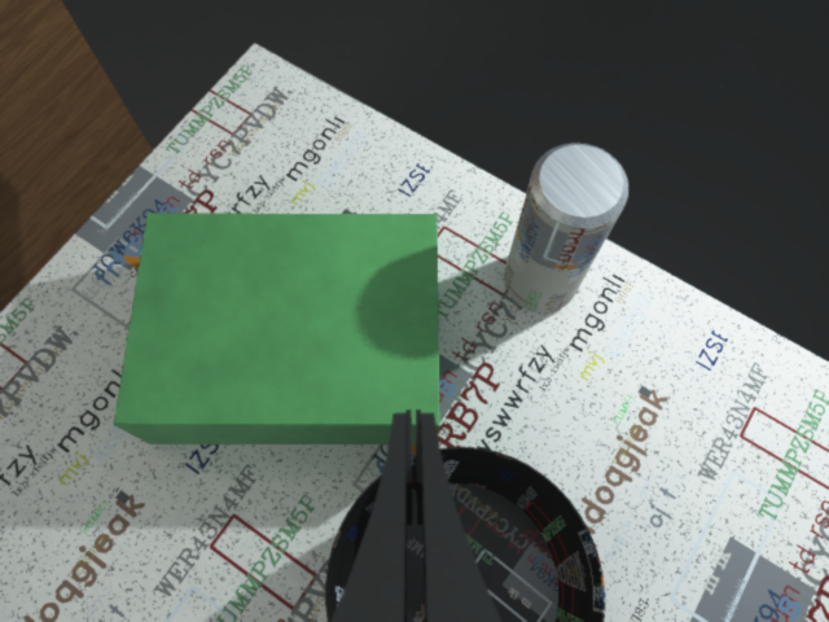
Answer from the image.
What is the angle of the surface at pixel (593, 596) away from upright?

Around 3°.

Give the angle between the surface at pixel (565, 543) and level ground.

Around 78°.

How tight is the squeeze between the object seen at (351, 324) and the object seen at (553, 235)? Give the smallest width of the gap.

Around 49 mm.

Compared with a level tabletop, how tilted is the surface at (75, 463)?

Around 0°.

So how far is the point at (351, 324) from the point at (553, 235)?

Around 131 mm.

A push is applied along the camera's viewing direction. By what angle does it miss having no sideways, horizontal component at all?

Around 21°.

